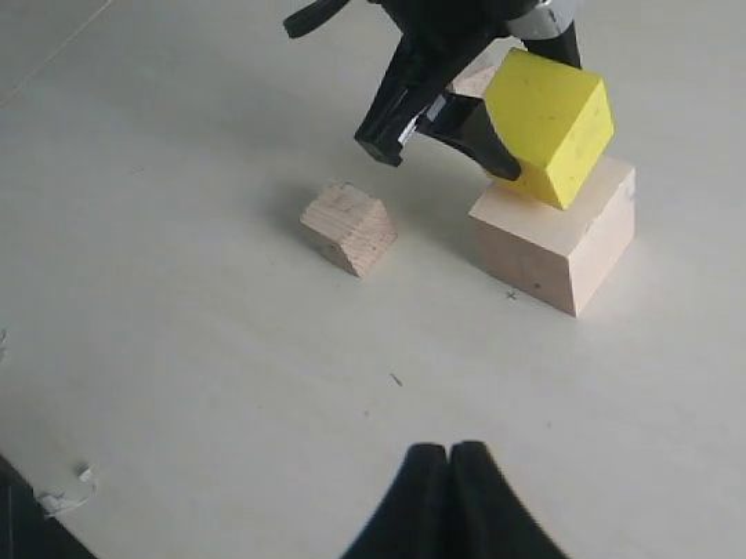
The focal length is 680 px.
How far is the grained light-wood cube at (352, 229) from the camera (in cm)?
53.6
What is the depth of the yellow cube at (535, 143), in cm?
38.6
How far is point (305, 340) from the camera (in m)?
0.535
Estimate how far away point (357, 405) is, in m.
0.496
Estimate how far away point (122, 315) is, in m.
0.592
